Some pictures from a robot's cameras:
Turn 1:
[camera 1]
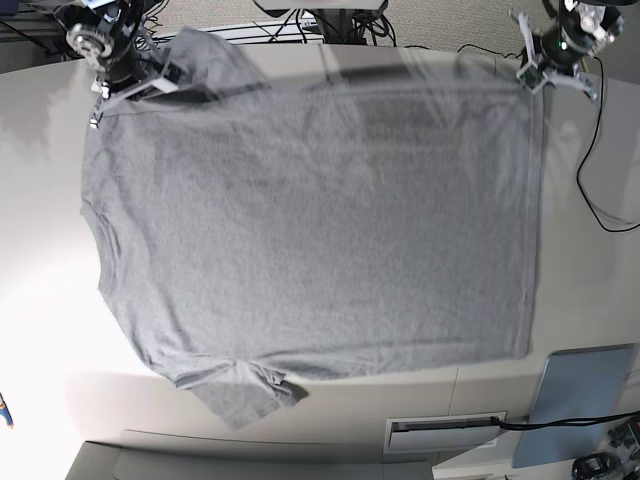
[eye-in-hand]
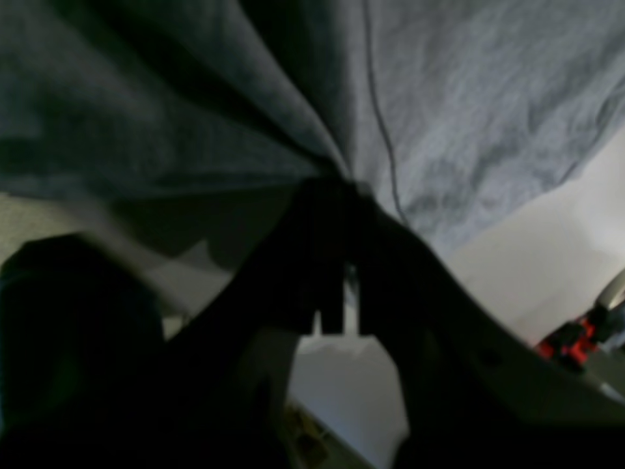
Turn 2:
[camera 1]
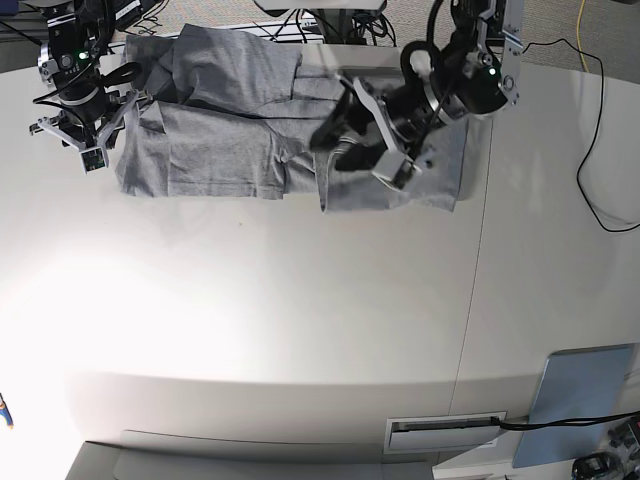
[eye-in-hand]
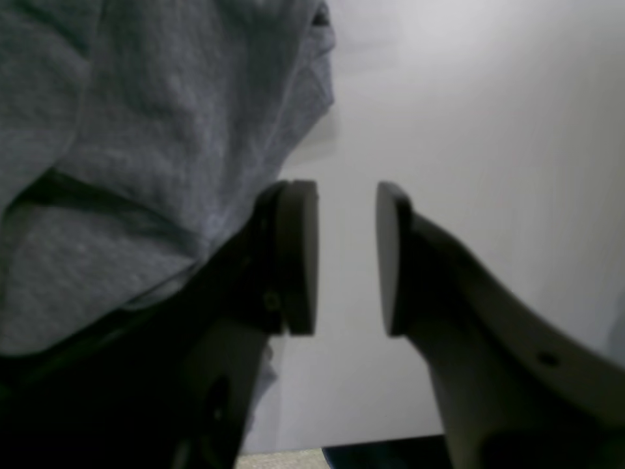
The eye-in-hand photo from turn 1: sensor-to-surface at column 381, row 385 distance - 328 mm
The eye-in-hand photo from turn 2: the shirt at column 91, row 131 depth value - 149 mm
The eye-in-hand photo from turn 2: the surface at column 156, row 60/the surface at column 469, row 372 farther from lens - the surface at column 156, row 60
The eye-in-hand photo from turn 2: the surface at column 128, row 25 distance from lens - 145 mm
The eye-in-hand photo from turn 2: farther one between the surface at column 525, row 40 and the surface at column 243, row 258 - the surface at column 525, row 40
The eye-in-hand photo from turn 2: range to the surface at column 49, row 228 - 147 mm
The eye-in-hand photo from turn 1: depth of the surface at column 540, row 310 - 469 mm
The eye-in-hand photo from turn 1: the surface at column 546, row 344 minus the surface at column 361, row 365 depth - 336 mm
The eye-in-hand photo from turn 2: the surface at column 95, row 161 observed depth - 147 mm
